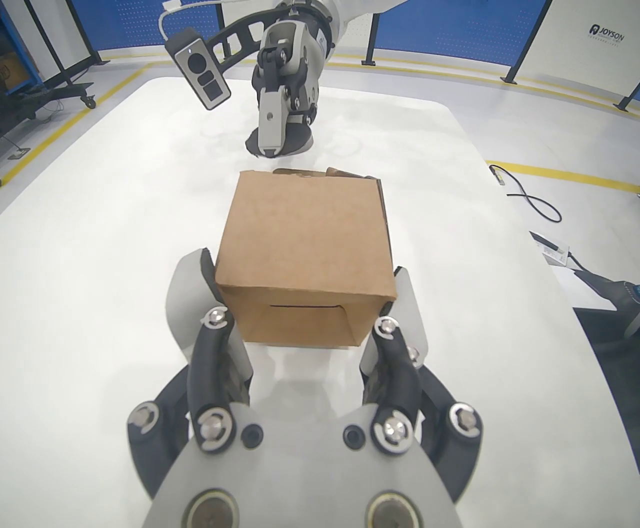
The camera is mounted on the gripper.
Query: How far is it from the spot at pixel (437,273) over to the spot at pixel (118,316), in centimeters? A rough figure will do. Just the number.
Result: 28
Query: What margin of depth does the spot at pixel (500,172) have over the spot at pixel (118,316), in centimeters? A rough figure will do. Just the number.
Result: 118
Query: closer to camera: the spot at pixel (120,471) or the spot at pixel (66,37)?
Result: spot at pixel (120,471)
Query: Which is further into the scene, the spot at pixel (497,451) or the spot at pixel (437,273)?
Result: spot at pixel (437,273)
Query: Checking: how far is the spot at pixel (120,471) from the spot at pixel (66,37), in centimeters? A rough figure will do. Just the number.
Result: 386
